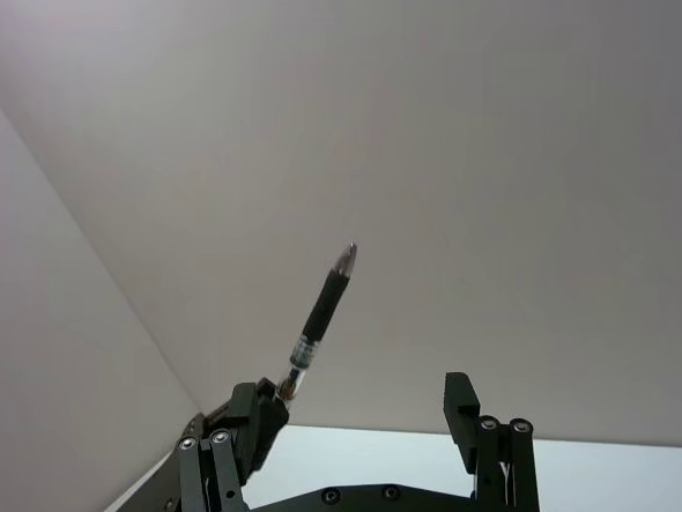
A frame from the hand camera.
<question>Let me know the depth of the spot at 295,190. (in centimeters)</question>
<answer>45.7 centimeters</answer>
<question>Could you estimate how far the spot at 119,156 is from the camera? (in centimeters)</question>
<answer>61.0 centimeters</answer>
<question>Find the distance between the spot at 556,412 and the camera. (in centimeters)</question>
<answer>40.3 centimeters</answer>
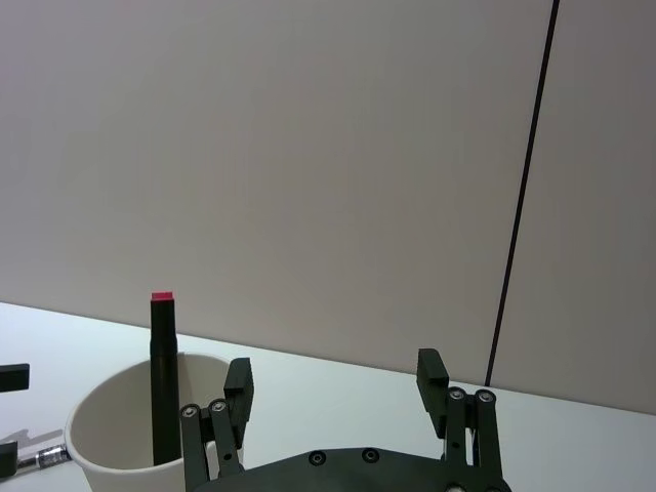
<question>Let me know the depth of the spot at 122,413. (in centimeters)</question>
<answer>23.9 centimeters</answer>
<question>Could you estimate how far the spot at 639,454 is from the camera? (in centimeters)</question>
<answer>32.7 centimeters</answer>
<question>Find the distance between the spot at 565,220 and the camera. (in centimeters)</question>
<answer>32.6 centimeters</answer>
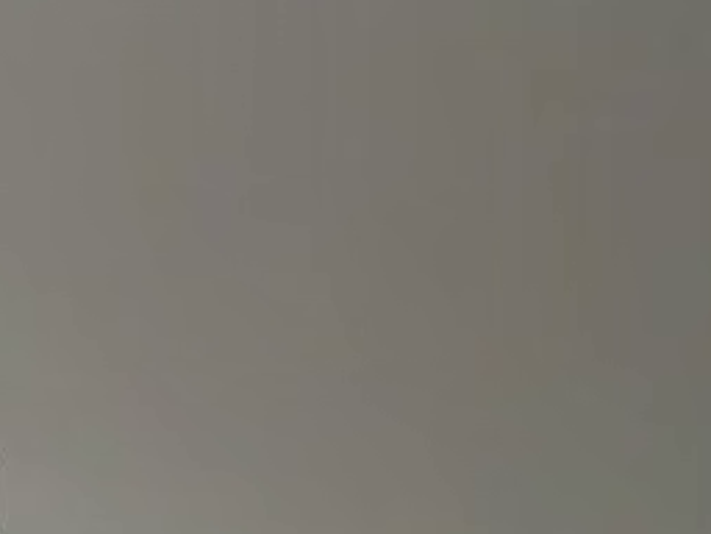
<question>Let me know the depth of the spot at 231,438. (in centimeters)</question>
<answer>42.0 centimeters</answer>
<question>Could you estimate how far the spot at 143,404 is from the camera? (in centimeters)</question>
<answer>42.5 centimeters</answer>
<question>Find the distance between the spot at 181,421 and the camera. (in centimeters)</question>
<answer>42.3 centimeters</answer>
